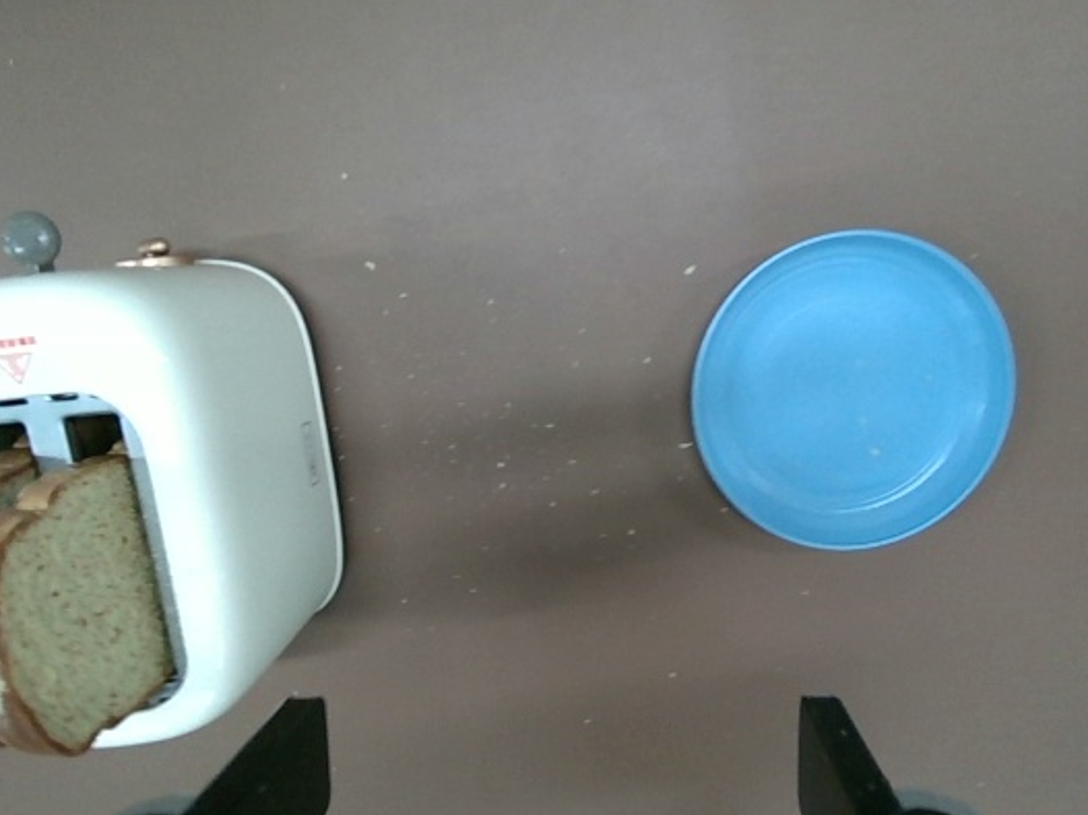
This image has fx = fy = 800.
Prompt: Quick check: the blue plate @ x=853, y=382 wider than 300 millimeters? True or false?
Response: false

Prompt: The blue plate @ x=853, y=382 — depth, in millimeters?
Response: ~506 millimeters

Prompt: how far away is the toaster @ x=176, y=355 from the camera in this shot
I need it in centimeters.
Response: ~34.5 centimeters

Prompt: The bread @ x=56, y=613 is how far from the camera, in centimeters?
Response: ~30.9 centimeters

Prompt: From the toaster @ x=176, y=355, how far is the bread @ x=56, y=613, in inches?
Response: ~4.4 inches

